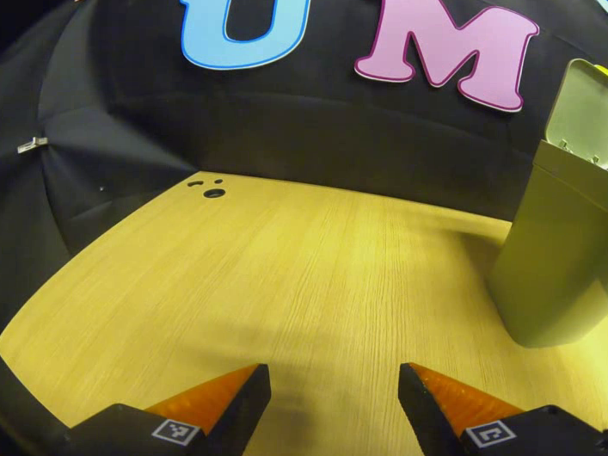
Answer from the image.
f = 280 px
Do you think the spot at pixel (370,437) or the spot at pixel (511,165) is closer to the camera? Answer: spot at pixel (370,437)
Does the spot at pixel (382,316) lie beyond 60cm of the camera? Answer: No.
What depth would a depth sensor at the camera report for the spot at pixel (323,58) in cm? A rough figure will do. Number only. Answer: 46
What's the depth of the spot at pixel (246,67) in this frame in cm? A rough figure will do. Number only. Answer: 49
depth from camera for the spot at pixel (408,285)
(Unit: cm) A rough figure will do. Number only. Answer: 40
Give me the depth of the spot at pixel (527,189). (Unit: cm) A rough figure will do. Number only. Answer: 30
